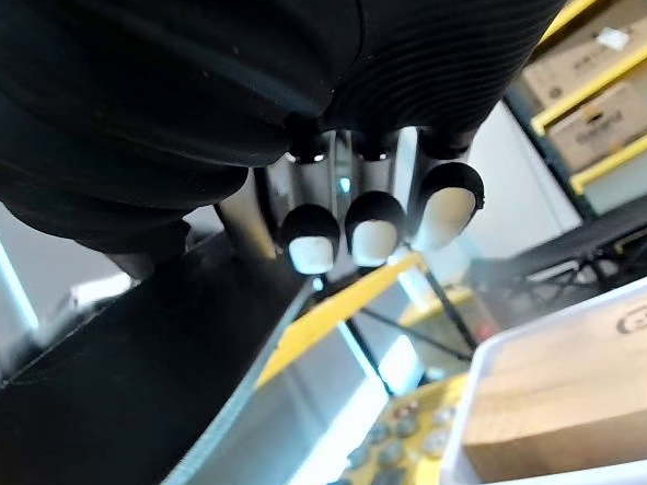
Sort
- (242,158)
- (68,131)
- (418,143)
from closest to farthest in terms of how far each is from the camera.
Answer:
(68,131)
(242,158)
(418,143)

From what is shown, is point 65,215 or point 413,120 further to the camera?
point 413,120

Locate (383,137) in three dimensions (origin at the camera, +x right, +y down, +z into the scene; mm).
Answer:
(19, -34, 109)

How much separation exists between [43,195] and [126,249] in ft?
0.203

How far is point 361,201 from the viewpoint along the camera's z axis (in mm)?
121

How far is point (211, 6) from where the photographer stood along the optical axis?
45 millimetres

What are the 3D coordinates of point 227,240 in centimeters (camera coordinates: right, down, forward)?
(-4.3, -0.1, 15.0)

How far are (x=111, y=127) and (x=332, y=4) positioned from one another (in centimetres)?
3.8

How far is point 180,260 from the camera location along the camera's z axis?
14.5cm

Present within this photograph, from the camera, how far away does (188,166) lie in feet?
0.215

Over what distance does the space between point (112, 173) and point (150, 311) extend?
86 mm

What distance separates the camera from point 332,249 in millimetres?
119

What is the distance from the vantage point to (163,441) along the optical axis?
8.5cm

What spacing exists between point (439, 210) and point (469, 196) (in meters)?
0.010

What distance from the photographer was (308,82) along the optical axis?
0.213 feet

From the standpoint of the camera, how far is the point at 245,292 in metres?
0.127

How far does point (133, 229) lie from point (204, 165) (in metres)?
0.027

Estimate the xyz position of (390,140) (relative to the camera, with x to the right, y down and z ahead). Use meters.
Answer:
(0.022, -0.033, 0.111)

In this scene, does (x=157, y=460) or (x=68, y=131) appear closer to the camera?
(x=68, y=131)

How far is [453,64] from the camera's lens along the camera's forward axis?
2.81 inches

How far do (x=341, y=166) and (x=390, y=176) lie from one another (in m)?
0.018

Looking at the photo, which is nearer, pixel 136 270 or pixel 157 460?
pixel 157 460

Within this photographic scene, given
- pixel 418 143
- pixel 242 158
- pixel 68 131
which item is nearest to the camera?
pixel 68 131
